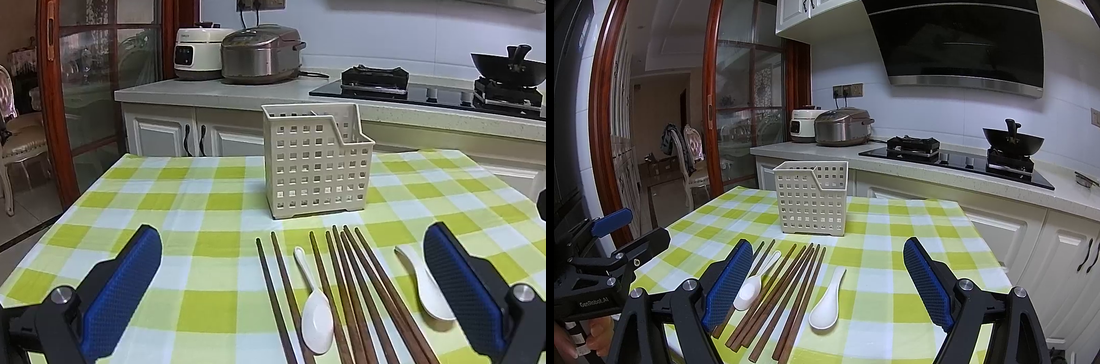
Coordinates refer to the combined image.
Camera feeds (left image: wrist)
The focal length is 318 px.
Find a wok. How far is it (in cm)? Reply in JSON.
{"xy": [513, 68], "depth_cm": 76.2}
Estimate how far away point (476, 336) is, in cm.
6.5
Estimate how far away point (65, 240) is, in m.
0.344
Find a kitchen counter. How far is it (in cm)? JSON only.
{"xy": [398, 104], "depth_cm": 80.0}
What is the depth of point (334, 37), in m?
1.350
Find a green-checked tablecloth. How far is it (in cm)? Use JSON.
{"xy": [202, 211], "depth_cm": 45.5}
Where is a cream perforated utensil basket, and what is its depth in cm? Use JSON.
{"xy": [317, 173], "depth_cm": 43.2}
